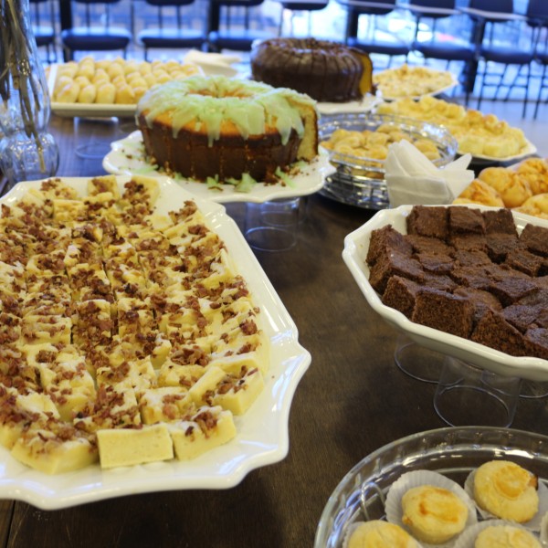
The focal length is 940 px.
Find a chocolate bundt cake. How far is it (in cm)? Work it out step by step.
Position in the image: (313, 68)
Opposite edges: (250, 57), (372, 79)
Apparent size = √((372 - 250)² + (79 - 57)²) = 124 px
True size ≈ 24.1 cm
Depth = focal length × true size / apparent size = 940 × 24.1 / 124 = 182.7 cm
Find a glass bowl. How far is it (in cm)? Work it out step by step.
Position in the image: (371, 171)
Opposite edges: (325, 180), (446, 129)
Apparent size = √((446 - 325)² + (180 - 129)²) = 131 px
True size ≈ 19.2 cm
Depth = focal length × true size / apparent size = 940 × 19.2 / 131 = 137.8 cm
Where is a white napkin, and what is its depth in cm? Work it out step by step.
Position in the image: (423, 177)
Opposite edges: (384, 172), (469, 183)
Apparent size = √((469 - 384)² + (183 - 172)²) = 86 px
True size ≈ 11.5 cm
Depth = focal length × true size / apparent size = 940 × 11.5 / 86 = 125.7 cm
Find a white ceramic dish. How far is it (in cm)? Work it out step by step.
Position in the image: (259, 194)
Opposite edges: (104, 161), (320, 188)
Apparent size = √((320 - 104)² + (188 - 161)²) = 218 px
True size ≈ 30.4 cm
Depth = focal length × true size / apparent size = 940 × 30.4 / 218 = 131.1 cm
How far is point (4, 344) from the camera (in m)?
0.94
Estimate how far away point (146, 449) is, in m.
0.84
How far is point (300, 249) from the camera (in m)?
1.28
